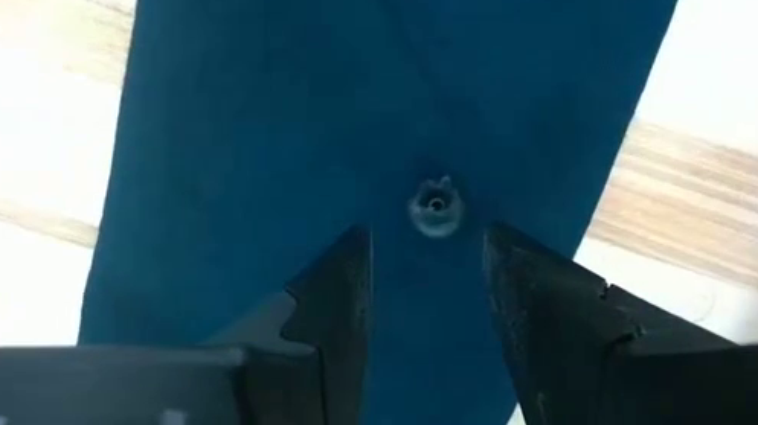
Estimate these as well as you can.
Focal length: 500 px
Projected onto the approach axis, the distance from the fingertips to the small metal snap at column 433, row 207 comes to 0.022 m.
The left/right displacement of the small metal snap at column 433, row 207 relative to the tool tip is 0.003 m right.
